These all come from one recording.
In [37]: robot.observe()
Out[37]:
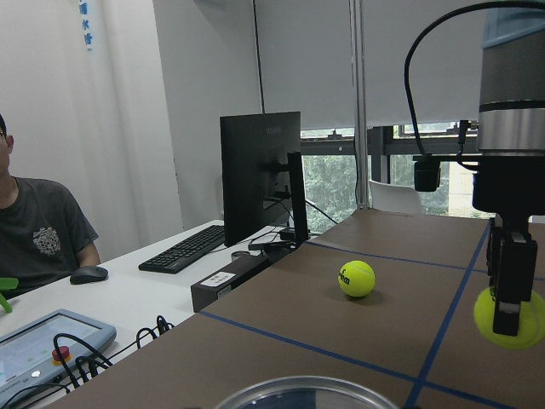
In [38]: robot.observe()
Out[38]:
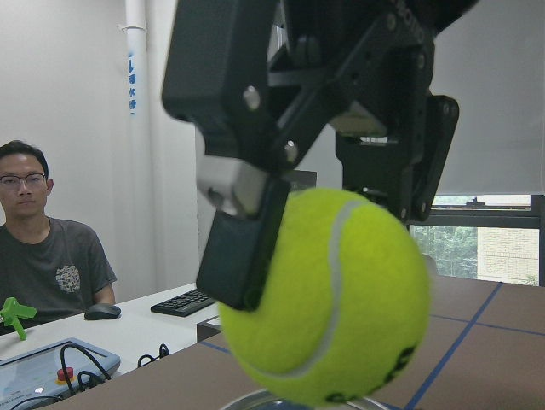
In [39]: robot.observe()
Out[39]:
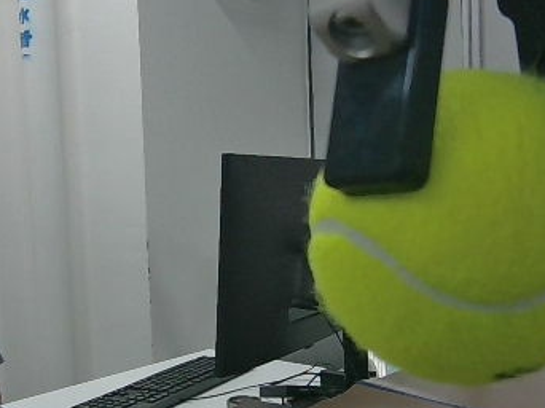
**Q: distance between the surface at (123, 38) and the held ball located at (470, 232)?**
Approximately 2.42 metres.

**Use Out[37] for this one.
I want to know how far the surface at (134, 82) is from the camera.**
Approximately 2.30 metres.

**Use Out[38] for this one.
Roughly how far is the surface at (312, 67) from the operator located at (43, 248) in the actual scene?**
Approximately 1.54 metres.

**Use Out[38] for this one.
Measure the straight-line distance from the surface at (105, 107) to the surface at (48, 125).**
Approximately 0.38 metres.

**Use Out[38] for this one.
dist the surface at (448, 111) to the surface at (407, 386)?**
Approximately 0.51 metres.

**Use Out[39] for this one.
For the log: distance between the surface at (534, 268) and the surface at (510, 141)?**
Approximately 0.03 metres.

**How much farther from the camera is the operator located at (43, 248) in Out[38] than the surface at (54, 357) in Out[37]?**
0.67 metres.

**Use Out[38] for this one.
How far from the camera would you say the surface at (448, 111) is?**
Approximately 0.19 metres.

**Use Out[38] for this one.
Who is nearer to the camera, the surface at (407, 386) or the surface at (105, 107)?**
The surface at (407, 386).

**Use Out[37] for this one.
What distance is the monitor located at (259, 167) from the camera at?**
Approximately 1.09 metres.

